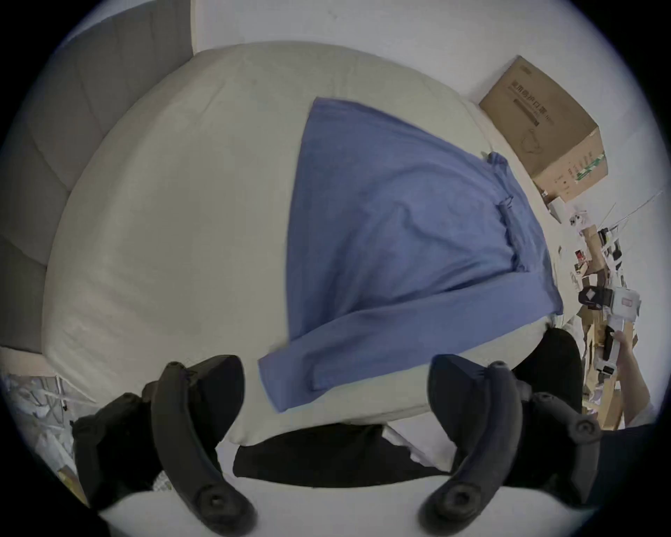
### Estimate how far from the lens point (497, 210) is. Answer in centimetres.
31.0

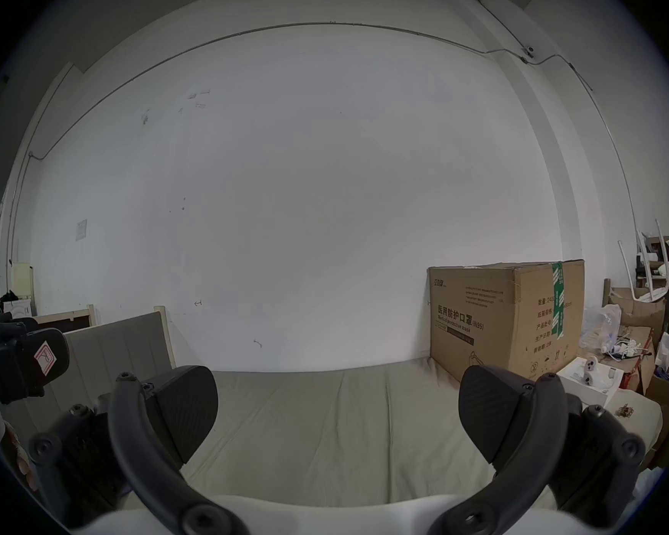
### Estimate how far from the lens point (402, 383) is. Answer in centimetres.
83.0

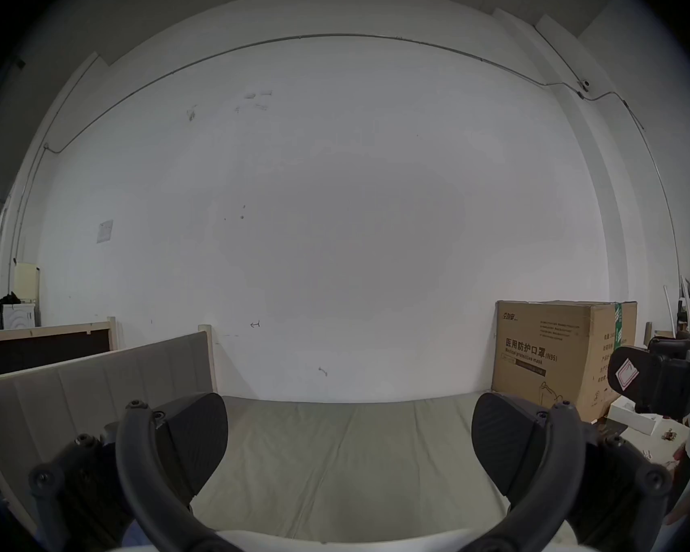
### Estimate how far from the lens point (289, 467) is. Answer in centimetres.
51.8

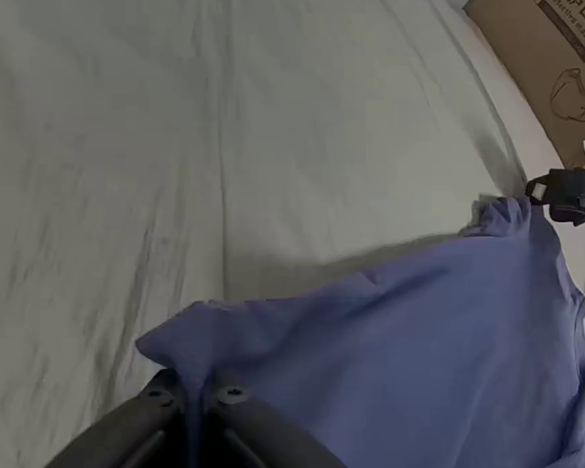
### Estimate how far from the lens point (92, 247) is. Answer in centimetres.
18.8

